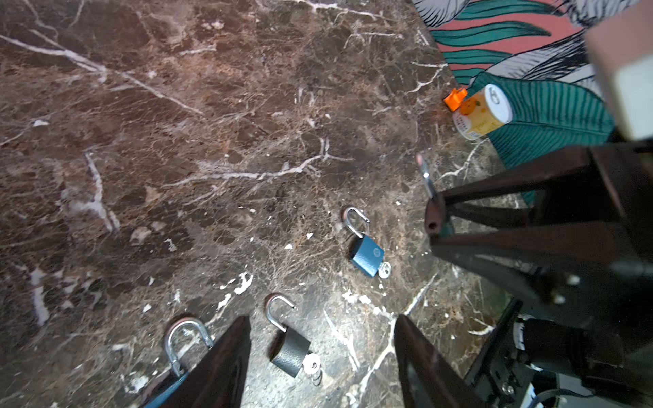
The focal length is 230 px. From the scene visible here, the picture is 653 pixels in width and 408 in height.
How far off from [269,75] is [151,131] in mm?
156

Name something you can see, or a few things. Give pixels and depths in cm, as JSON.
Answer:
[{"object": "silver key", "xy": [313, 366], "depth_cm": 23.0}]

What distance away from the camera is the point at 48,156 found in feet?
0.64

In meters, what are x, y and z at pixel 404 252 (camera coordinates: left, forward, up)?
(-0.119, 0.320, -0.073)

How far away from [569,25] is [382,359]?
1.998ft

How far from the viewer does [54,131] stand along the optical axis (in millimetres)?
200

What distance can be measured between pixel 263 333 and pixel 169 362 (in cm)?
7.7

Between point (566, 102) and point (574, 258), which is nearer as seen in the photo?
point (574, 258)

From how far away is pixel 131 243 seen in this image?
201 millimetres

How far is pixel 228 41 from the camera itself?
0.29 m

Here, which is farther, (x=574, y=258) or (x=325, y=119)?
(x=325, y=119)

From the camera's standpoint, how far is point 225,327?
21.3cm

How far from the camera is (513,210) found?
0.531 feet

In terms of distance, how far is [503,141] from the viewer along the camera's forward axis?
0.54 metres

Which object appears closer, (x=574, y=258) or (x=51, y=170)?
(x=574, y=258)

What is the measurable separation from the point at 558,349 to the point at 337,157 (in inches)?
14.40

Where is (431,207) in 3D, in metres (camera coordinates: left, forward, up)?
(-0.076, 0.157, -0.007)

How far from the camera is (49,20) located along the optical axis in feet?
0.72
